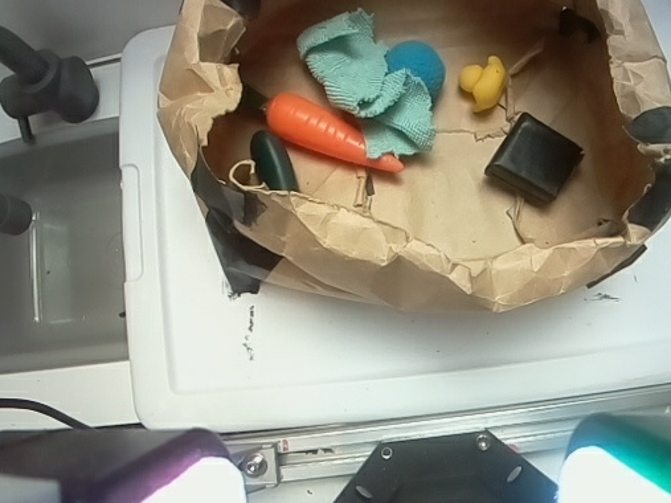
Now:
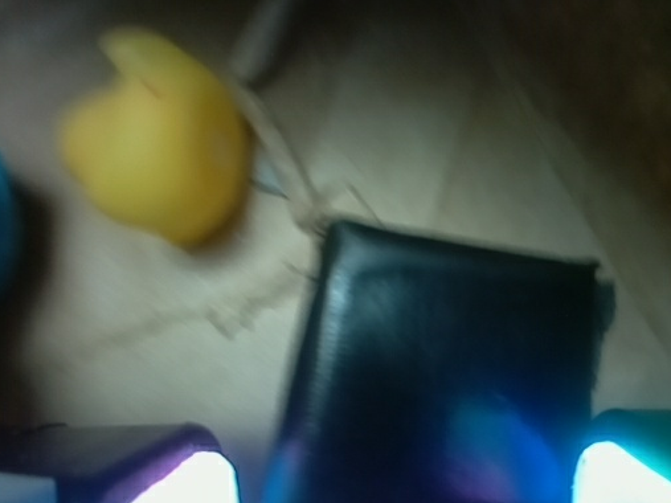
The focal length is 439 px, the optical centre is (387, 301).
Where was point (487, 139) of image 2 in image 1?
[570, 115]
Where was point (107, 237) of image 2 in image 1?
[453, 102]
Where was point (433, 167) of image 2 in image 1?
[551, 117]
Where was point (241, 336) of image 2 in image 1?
[480, 142]
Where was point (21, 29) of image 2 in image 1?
[445, 30]
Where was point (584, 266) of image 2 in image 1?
[578, 147]
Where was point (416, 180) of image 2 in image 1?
[544, 119]
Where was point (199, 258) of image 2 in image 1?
[476, 117]
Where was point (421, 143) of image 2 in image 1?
[550, 109]
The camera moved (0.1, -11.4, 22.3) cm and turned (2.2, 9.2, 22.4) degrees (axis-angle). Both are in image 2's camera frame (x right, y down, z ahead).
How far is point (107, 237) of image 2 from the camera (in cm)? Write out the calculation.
Same point in image 1: (453, 102)
Lens distortion: too large to triangulate
Estimated depth ≈ 8.7 cm
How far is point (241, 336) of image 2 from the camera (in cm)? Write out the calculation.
Same point in image 1: (480, 142)
Lens distortion: small
Without the rotation = (480, 142) rotated by (-2.2, -9.2, -22.4) degrees = (347, 153)
Disparity in y = 153 − 336 = -183 px
Pixels from centre = 153 − 301 = -148 px
Depth = (focal length × move down − pixels from centre × move ahead) / disparity = (439 × (-11.4) − (-148) × 22.3) / (-183) = (-5004.6 − (-3300.4)) / (-183) = -1704.2 / (-183) = 9.3 cm
